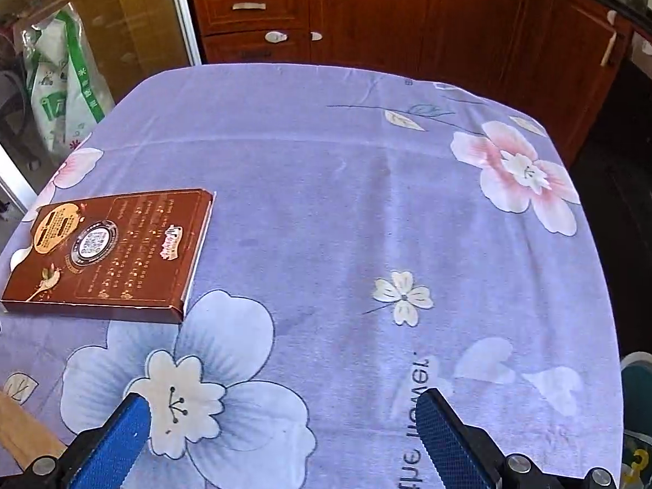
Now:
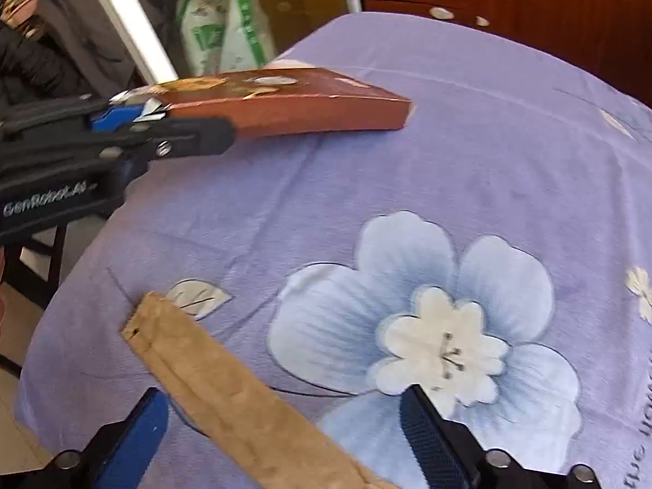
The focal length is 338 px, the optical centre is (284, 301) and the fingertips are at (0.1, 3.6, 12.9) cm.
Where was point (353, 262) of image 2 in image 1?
[105, 342]
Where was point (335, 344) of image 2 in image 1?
[97, 408]
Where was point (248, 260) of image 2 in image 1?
[44, 352]
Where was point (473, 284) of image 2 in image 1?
[193, 341]
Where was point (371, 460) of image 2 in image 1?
out of view
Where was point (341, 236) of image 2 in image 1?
[98, 322]
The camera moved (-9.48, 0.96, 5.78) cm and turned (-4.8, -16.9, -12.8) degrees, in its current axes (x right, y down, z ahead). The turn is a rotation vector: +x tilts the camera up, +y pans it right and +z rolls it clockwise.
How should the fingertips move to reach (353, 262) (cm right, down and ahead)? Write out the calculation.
Match in image 1: (105, 342)
Lens distortion: too large to triangulate
Depth ≈ 17.5 cm
Right of the camera = (x - centre x) * depth / focal length = (353 - 284) * 17.5 / 338 = 3.6 cm
Down from the camera = (y - centre y) * depth / focal length = (262 - 301) * 17.5 / 338 = -2.0 cm
From the fingertips = (right, down, depth) - fingertips = (3.6, -2.0, 17.5) - (0.1, 3.6, 12.9) = (3.5, -5.6, 4.6) cm
Would closing now pinch that exact spot? no
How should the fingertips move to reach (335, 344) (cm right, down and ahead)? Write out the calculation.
Match in image 1: (97, 408)
Lens distortion: too large to triangulate
Depth ≈ 15.9 cm
Right of the camera = (x - centre x) * depth / focal length = (335 - 284) * 15.9 / 338 = 2.4 cm
Down from the camera = (y - centre y) * depth / focal length = (344 - 301) * 15.9 / 338 = 2.0 cm
From the fingertips = (right, down, depth) - fingertips = (2.4, 2.0, 15.9) - (0.1, 3.6, 12.9) = (2.3, -1.6, 3.0) cm
Would closing now pinch that exact spot? no
